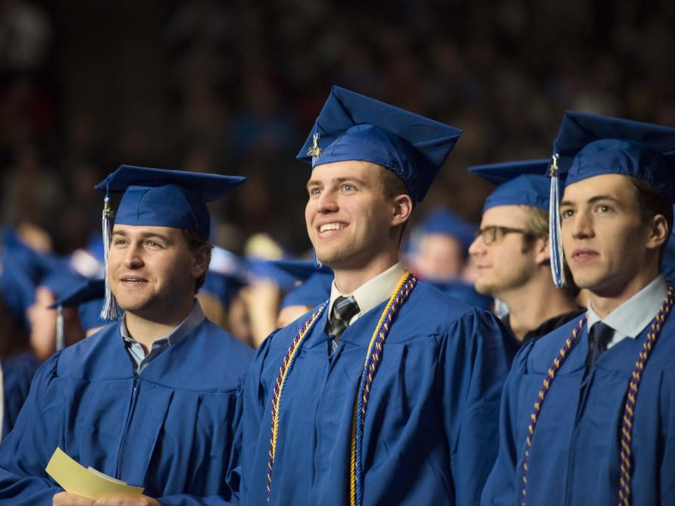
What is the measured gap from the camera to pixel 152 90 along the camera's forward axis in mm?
21852

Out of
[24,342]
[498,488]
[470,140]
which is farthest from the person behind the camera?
[470,140]

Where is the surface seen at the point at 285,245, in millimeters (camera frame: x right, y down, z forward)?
(-436, -67, 18405)

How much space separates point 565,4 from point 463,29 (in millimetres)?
1045

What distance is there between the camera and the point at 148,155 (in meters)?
20.7

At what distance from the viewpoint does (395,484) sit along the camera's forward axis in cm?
563

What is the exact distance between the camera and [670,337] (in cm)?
521

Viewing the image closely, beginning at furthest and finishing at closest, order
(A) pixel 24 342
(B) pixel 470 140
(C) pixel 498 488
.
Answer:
(B) pixel 470 140
(A) pixel 24 342
(C) pixel 498 488

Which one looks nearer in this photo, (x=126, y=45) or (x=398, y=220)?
(x=398, y=220)

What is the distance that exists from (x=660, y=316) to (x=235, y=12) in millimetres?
17041

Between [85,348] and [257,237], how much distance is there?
31.7 feet

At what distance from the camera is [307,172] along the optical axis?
2076 cm

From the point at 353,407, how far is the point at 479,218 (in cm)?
1160

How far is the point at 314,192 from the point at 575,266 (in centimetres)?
111

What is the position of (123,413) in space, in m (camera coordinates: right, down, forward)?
(-0.66, 0.50, 6.73)

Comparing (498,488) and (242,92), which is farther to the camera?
(242,92)

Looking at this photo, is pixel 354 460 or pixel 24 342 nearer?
pixel 354 460

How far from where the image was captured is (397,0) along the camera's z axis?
22174 millimetres

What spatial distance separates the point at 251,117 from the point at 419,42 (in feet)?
6.27

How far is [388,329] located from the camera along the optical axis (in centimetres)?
601

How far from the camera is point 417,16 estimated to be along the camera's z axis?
71.4ft

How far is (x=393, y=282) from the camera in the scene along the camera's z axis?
6247mm

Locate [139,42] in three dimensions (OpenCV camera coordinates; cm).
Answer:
(-200, -213, 2193)
